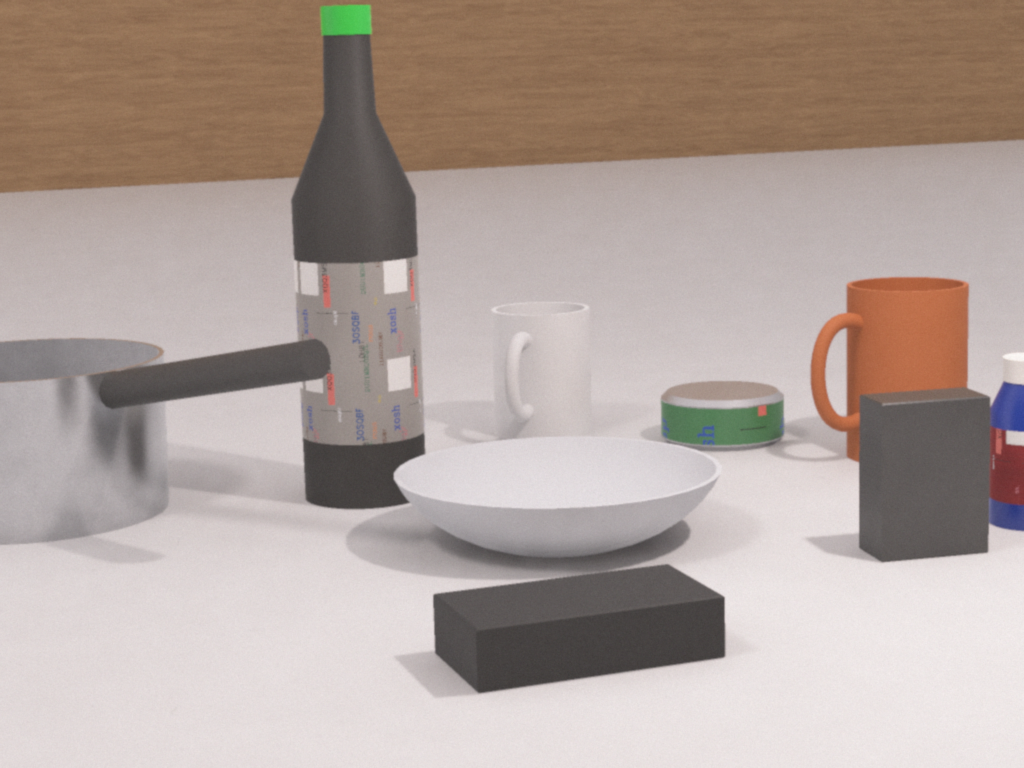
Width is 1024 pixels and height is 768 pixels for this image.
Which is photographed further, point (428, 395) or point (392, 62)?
point (392, 62)

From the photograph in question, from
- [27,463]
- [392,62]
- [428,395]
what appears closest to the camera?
[27,463]

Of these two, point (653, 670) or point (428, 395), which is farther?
point (428, 395)

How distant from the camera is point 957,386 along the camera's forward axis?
1.255 m

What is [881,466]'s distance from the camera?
1.023m

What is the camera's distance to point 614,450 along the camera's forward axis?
1.172 m

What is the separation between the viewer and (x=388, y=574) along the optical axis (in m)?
1.037

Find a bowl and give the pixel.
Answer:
(558, 485)

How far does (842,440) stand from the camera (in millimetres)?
1344

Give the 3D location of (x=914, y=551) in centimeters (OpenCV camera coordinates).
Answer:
(21.3, 8.9, 103.5)

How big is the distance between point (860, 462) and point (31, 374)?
549mm

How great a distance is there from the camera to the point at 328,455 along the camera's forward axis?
1.184m

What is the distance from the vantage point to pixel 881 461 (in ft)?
3.354

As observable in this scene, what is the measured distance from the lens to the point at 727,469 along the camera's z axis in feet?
4.148

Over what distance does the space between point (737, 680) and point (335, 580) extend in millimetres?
263

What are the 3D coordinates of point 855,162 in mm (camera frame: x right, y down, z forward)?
(737, -475, 4186)

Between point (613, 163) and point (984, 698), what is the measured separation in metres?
3.625

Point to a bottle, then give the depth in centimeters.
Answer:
(357,286), 116.1 centimeters

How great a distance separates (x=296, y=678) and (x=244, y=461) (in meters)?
0.476
